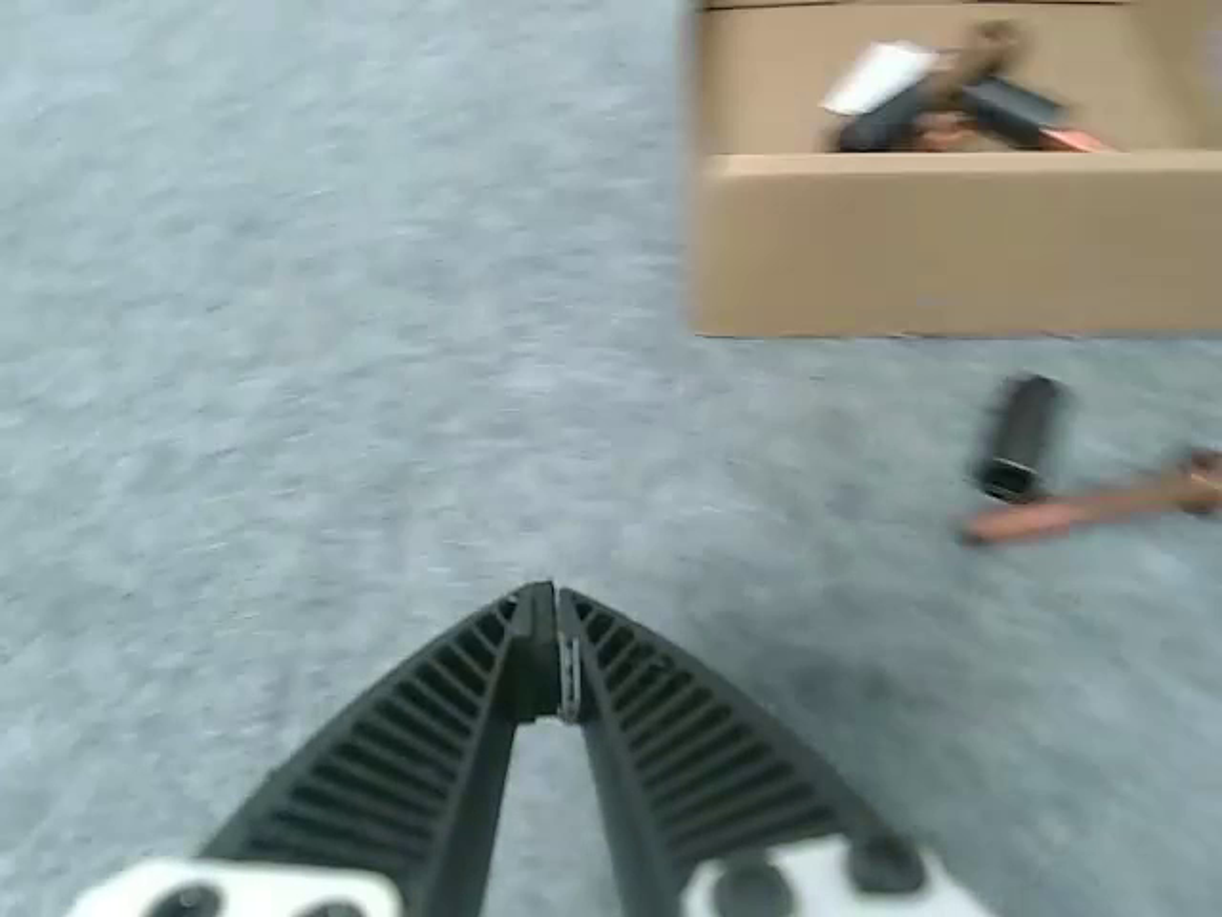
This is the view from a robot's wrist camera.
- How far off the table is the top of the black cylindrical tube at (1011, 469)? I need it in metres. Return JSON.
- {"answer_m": 0.016}
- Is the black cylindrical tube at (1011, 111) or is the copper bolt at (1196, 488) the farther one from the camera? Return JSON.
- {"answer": "black cylindrical tube"}
